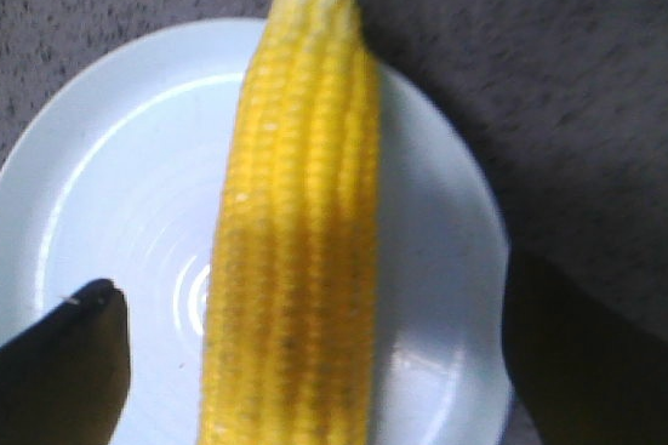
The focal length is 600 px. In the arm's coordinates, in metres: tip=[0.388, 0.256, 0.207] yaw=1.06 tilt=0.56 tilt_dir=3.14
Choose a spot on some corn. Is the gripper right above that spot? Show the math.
Corn: at (289, 338)
Going straight down, the gripper lands at: (366, 295)
Error right in the image ~ -0.017 m
Error up in the image ~ -0.008 m
Image right, in the arm's axes = (cos(yaw), sin(yaw)) = (cos(1.06), sin(1.06)) = (0.489, 0.872)
Image up, in the arm's axes = (-sin(yaw), cos(yaw)) = (-0.872, 0.489)
Move = error right * image right + error up * image up = -0.017 * (0.489, 0.872) + (-0.008) * (-0.872, 0.489) = (-0.001, -0.019) m
Target = tip + move = (0.388, 0.256) + (-0.001, -0.019) = (0.387, 0.237) m
Length of the move = sqrt((-0.001)**2 + (-0.019)**2) = 0.019 m
Lined up (within 0.02 m)? 0.019 < 0.02, so yes
